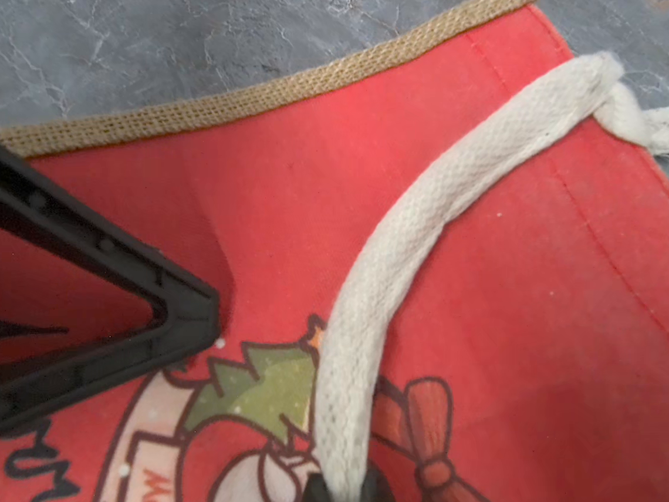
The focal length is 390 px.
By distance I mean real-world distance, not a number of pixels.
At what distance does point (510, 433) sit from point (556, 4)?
0.174 m

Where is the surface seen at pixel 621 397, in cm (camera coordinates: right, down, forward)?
(7.8, 3.7, 10.4)

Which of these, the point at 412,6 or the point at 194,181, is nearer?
the point at 194,181

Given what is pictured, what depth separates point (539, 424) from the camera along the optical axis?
0.333 ft

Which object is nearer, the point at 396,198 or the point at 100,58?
the point at 396,198

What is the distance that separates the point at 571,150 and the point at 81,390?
15.4 cm

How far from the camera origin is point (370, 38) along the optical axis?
168mm

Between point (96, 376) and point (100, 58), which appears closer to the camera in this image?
point (96, 376)

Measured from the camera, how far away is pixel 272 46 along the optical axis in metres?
0.164

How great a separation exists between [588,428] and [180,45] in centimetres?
18.6

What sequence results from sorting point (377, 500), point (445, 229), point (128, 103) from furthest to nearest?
point (128, 103)
point (445, 229)
point (377, 500)

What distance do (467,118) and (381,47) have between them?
0.044m

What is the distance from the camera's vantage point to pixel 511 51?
0.515 feet

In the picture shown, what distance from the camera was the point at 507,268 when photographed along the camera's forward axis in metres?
0.118

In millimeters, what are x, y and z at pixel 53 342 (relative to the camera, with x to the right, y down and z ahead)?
(-78, 24, 110)

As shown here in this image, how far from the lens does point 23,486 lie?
93 millimetres

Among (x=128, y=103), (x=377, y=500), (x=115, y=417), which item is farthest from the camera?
(x=128, y=103)

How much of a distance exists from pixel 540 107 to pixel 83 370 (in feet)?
0.471

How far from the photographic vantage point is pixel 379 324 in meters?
0.103

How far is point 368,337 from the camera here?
100 millimetres

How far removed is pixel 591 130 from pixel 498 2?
6.9 cm

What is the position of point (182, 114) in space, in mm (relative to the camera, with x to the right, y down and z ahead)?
(-53, -44, 142)

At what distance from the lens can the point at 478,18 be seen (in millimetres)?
165
